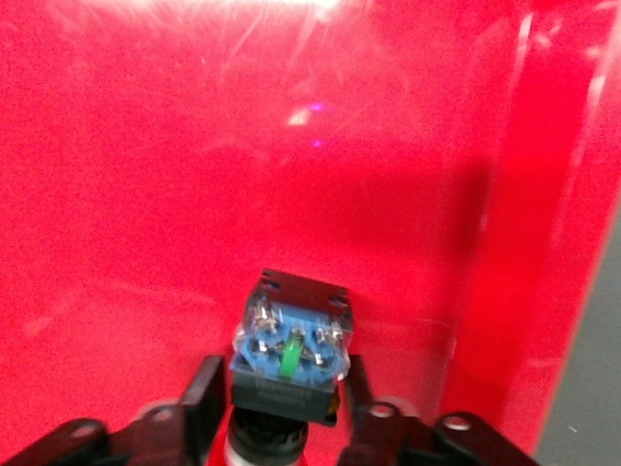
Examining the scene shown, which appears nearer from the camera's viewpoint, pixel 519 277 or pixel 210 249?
pixel 519 277

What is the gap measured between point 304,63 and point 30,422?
0.19 metres

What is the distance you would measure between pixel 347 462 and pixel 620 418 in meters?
0.15

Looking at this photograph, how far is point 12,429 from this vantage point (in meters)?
0.18

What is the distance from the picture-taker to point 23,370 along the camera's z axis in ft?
0.57

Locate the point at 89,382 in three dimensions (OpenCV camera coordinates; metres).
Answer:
(-0.092, 0.062, 0.175)

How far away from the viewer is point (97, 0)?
127 millimetres

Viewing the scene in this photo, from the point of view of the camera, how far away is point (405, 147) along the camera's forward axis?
0.453ft

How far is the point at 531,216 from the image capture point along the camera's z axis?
0.12 meters

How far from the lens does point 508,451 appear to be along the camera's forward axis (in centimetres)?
9.8

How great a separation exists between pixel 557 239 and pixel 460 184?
0.04 m

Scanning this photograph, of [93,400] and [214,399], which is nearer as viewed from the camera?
[214,399]

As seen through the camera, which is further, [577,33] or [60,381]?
[60,381]

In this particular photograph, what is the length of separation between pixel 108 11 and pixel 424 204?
0.12 m

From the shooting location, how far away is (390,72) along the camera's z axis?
13.1 cm

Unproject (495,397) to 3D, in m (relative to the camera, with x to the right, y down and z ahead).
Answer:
(0.062, 0.055, 0.139)

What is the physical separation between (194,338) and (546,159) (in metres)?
0.14

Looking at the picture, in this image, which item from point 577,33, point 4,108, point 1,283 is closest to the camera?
point 577,33

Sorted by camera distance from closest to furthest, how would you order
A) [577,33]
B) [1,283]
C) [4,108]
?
[577,33] → [4,108] → [1,283]

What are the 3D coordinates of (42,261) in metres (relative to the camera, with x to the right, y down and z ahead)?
(-0.100, 0.011, 0.157)

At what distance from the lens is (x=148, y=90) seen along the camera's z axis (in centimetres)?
13.5

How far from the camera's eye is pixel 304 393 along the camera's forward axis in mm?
135

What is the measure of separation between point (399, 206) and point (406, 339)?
0.05 m
